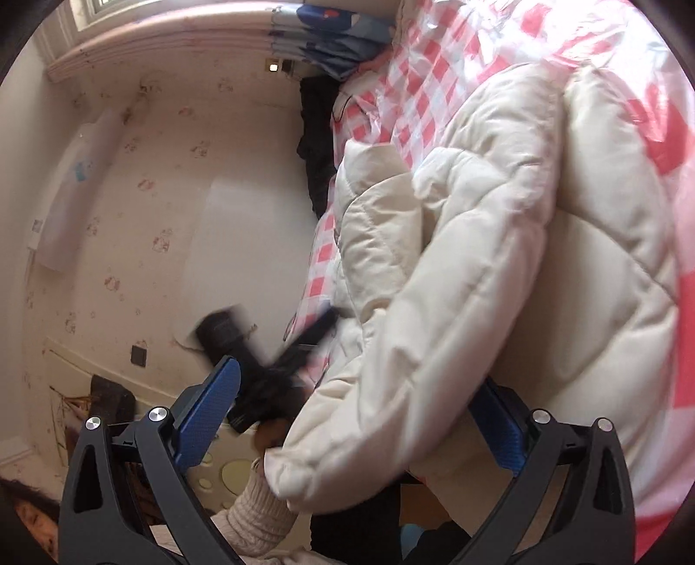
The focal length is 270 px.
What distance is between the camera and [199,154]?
1.151 metres

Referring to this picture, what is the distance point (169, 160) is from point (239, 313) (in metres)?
0.942

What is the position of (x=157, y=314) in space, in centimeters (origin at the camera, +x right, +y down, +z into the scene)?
(-82.4, 14.3, 95.5)

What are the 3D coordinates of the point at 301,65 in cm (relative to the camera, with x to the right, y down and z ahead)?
(-20.7, -100.5, 92.5)

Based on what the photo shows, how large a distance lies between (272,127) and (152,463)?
1.569 m

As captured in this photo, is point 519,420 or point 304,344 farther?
point 304,344

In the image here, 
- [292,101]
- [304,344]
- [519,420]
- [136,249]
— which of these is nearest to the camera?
[519,420]

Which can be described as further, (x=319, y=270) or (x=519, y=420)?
(x=319, y=270)

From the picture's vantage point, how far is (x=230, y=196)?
114.6cm

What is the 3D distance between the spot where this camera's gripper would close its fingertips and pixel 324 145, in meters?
1.058

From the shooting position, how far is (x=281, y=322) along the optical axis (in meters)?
1.084

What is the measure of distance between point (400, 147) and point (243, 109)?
3.885 ft

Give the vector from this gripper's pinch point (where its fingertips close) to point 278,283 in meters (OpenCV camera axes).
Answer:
(-0.288, -0.032, 0.988)

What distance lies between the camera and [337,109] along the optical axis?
2.994ft

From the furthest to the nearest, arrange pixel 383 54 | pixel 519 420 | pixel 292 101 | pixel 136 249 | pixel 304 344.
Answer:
pixel 292 101 → pixel 136 249 → pixel 383 54 → pixel 304 344 → pixel 519 420

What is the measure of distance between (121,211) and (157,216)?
0.849ft

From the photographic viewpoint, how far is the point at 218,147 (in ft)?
3.878

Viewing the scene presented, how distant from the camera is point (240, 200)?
1155 millimetres

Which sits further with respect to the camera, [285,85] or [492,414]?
[285,85]

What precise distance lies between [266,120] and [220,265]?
34.39 inches

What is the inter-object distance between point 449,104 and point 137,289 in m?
1.320

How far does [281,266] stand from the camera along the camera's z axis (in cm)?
113.6

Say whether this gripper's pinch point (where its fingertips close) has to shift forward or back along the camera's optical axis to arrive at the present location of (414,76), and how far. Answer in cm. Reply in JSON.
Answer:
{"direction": "forward", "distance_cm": 39.8}

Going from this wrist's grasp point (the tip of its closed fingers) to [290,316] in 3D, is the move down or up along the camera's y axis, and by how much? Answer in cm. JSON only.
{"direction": "down", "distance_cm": 10.6}

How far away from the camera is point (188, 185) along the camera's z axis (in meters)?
1.108

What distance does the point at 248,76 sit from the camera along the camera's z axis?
3.472ft

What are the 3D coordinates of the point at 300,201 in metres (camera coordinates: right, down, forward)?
(-0.217, -0.386, 1.222)
